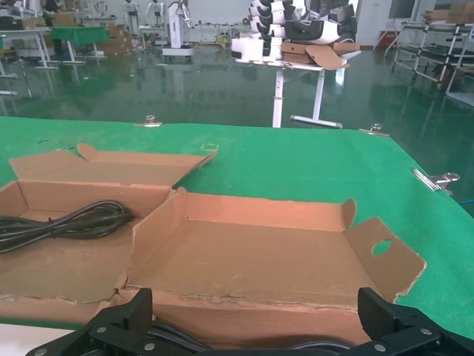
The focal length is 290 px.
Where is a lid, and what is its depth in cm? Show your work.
Pixel: (56, 166)
Opposite edges: (9, 160), (196, 167)
Span in the image = √((196 − 9)² + (167 − 160)²) = 187 px
Actual span ≈ 30.1 cm
Distance = focal length × actual span / span in the image = 290 × 30.1 / 187 = 46.7 cm
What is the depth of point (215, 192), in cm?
48.3
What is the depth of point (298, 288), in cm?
27.4
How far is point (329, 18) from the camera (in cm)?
186.4
